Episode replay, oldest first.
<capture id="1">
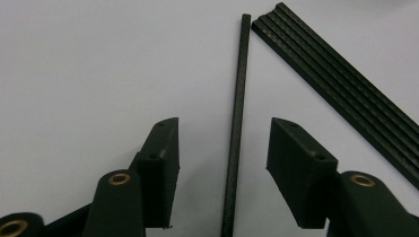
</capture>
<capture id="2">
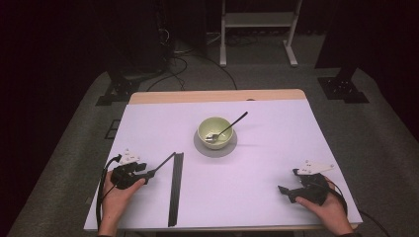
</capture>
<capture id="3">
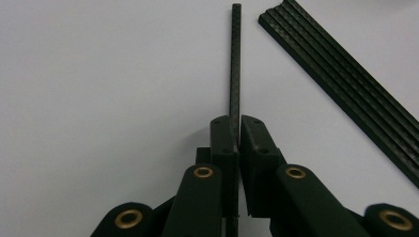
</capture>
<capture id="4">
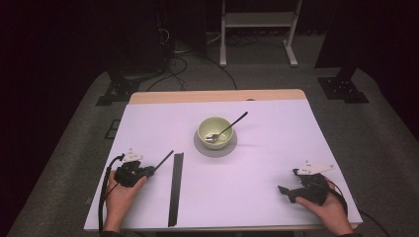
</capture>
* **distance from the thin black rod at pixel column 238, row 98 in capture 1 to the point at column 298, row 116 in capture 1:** 4 centimetres
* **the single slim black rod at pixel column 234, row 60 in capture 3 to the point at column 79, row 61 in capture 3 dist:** 9 centimetres
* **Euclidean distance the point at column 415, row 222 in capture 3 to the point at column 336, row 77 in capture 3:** 10 centimetres
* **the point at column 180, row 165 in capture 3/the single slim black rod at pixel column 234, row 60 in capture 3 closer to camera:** the point at column 180, row 165 in capture 3
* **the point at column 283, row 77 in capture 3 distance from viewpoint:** 13 centimetres
